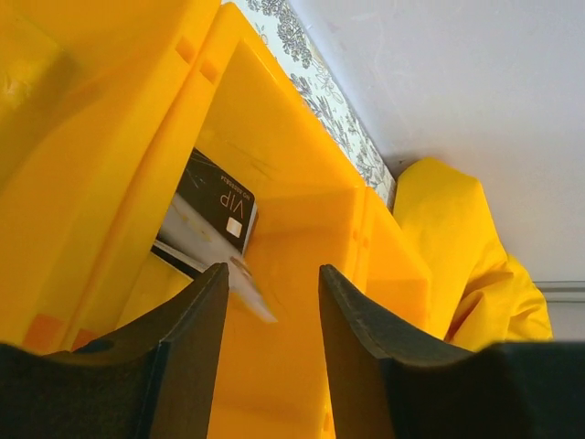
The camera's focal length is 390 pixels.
can see the black credit card: True
